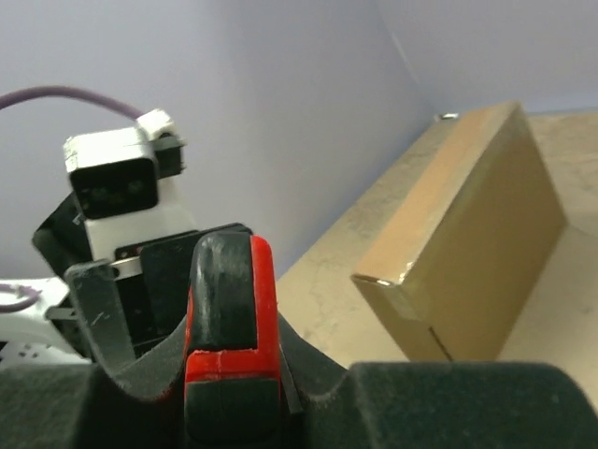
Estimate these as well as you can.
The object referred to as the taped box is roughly 10.6 inches long.
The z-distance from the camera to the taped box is 14.8 inches.
